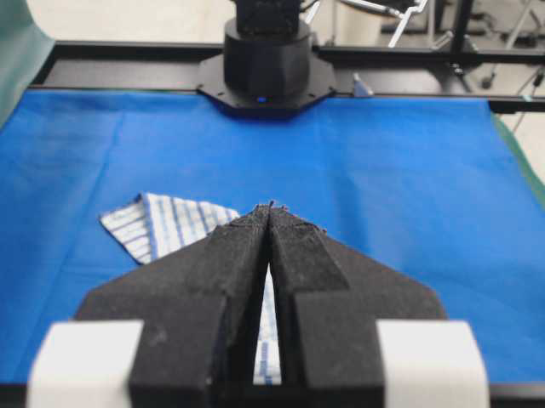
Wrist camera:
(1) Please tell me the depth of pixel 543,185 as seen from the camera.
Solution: 67.3cm.
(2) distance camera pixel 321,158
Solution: 70.7cm.
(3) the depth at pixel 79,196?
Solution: 63.2cm.
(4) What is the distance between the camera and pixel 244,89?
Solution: 79.9cm.
